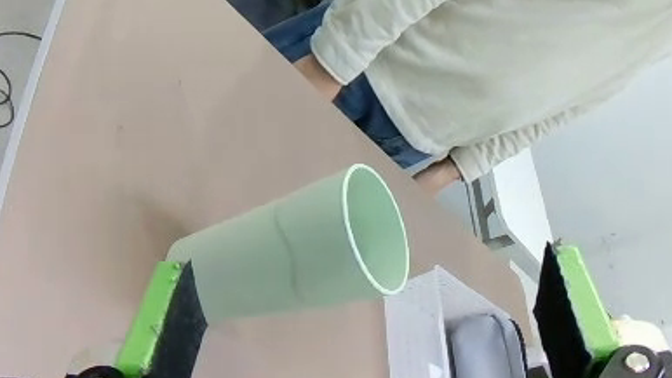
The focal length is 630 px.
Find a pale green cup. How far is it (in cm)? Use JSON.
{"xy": [326, 244], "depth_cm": 37.0}
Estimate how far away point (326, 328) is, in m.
0.595
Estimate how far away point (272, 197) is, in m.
0.602
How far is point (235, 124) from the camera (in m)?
0.591
